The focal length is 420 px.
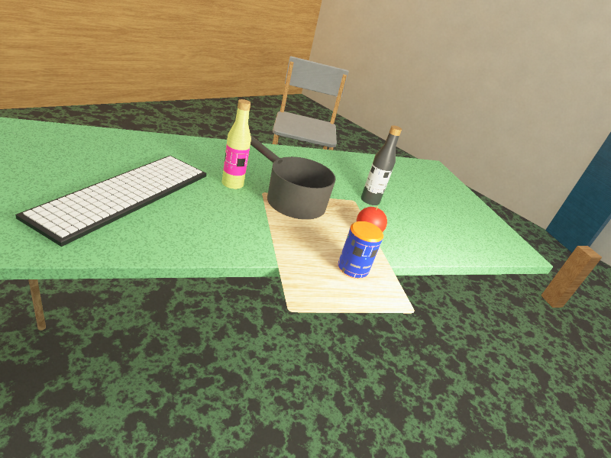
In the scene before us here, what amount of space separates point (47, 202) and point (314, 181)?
650 mm

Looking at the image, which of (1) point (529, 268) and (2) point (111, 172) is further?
(1) point (529, 268)

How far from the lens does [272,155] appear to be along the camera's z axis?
3.699 feet

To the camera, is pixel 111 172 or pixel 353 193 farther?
pixel 353 193

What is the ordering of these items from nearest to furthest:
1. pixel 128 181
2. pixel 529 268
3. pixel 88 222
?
pixel 88 222 < pixel 128 181 < pixel 529 268

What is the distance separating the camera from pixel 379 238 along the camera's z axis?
0.881m

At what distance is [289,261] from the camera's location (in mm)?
927

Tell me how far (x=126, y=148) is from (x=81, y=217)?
1.239 ft

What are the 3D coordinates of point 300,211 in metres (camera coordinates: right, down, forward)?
(-0.013, -0.044, 1.065)

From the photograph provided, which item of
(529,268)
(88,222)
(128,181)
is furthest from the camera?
(529,268)

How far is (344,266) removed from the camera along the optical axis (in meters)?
0.924

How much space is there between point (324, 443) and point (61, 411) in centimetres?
94.2

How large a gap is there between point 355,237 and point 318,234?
178 millimetres

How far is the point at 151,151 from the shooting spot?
1197 mm

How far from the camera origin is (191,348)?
1.776 m

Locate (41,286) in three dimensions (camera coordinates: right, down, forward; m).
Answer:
(-1.178, 0.257, 1.866)

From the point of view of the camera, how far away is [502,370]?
2076 millimetres

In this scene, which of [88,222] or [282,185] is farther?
[282,185]

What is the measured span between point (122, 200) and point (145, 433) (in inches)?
36.74

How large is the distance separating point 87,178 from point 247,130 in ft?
1.335

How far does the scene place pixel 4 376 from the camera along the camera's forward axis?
4.928 feet

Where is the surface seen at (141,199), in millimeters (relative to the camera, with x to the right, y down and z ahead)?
(-379, -68, 966)

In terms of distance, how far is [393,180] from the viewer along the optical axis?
140.8 cm
